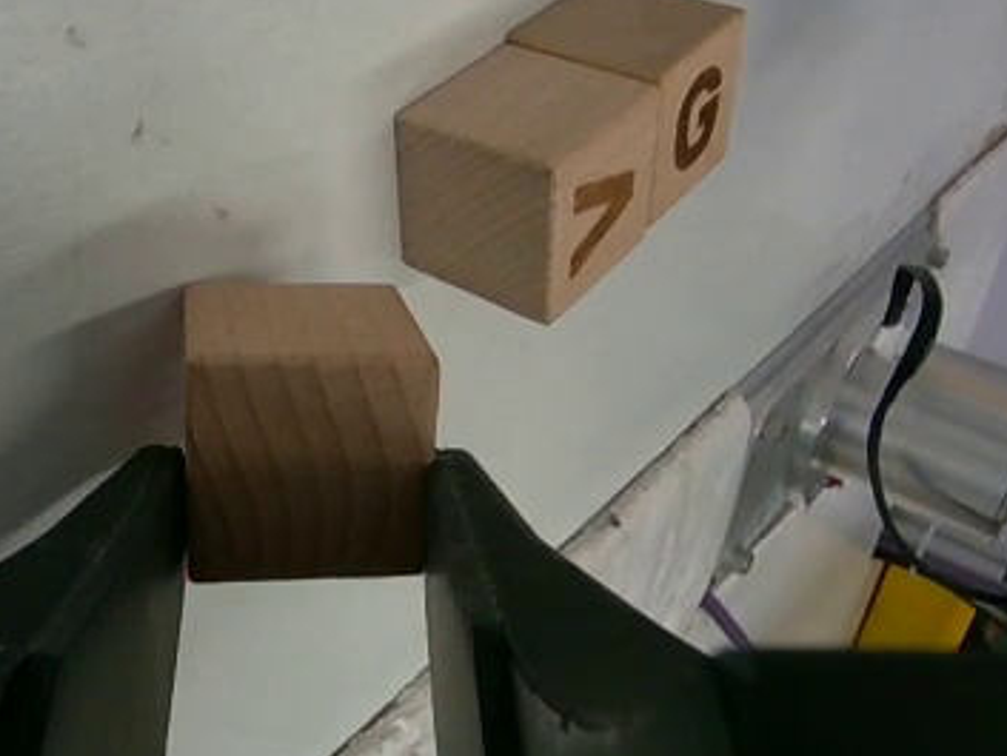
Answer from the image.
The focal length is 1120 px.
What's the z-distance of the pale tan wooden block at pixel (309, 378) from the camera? 13.7 centimeters
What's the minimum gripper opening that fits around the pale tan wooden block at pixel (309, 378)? 3.1 centimeters
